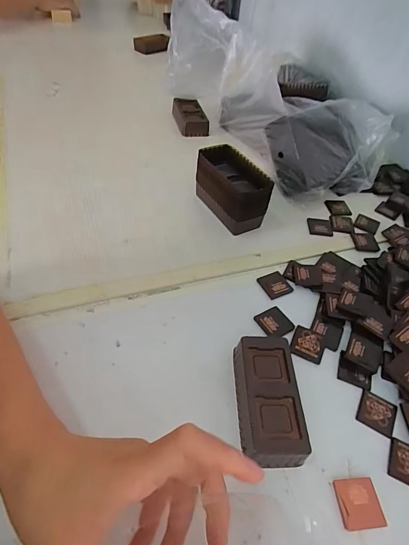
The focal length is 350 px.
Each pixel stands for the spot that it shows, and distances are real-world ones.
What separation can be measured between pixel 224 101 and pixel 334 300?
446 mm

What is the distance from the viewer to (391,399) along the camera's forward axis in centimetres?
34.4

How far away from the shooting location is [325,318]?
0.397 m

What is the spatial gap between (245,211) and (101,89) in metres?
0.913

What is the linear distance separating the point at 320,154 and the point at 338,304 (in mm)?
258

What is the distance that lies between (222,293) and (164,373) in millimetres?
118

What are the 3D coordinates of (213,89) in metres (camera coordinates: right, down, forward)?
(0.018, -0.349, 0.659)

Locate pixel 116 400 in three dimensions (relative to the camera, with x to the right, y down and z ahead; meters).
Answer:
(-0.086, 0.125, 0.337)

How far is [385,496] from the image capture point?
0.287 metres

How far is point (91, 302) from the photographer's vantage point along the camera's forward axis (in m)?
0.384

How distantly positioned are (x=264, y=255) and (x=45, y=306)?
0.896 feet

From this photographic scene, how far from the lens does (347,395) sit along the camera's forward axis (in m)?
0.343

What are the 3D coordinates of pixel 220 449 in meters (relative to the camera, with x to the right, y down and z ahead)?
(0.009, 0.096, 0.187)

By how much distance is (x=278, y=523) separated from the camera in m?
0.269

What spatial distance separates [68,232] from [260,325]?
27.5 cm

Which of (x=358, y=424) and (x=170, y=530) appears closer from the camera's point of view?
(x=170, y=530)

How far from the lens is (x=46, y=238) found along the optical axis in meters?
0.447

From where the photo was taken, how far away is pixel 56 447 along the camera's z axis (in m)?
0.210

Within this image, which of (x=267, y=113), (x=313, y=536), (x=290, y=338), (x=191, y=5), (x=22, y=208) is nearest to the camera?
(x=313, y=536)

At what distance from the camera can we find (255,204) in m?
0.441

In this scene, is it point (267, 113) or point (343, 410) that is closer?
point (343, 410)

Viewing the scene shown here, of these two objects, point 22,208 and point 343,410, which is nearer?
point 343,410

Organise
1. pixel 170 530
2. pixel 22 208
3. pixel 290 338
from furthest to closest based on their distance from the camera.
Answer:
pixel 22 208 > pixel 290 338 > pixel 170 530
